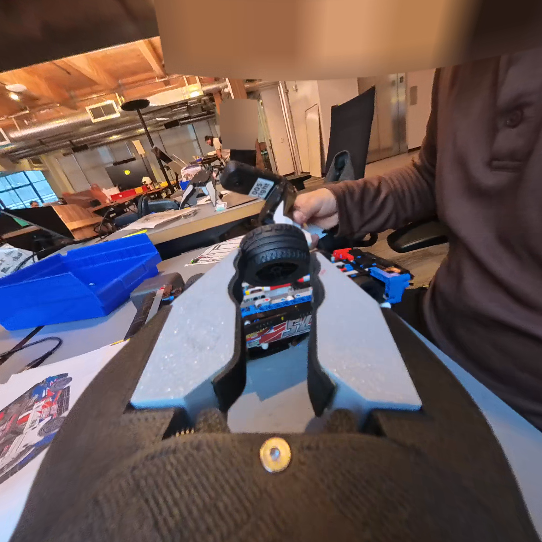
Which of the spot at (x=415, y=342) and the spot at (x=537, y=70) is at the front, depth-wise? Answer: spot at (x=415, y=342)
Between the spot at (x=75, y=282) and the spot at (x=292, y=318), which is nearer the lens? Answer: spot at (x=292, y=318)
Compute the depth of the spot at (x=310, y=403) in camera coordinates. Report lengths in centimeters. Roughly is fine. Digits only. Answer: 21
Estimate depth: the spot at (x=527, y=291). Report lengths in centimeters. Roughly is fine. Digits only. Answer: 19
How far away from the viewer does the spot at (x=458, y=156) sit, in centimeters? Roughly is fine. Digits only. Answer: 25
